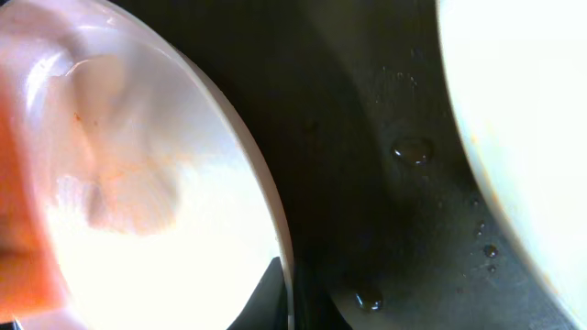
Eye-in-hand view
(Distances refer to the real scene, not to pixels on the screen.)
**How far from the point at <53, 80> is the point at <60, 86>?**
0.004 m

**Depth check: is the point at <556, 96> in front of the point at <328, 157> from the camera's point of view?**
yes

**What distance is the point at <85, 272> from the camera at?**
0.163 m

**Quick sanity check: the point at <98, 227> more than 0.074 m out from the camera?**
yes

**Tell which is farther away: the point at <60, 86> or the point at <205, 37>.**
the point at <60, 86>

**Distance between the point at <556, 96> and the point at <98, 227> please**
0.186 m

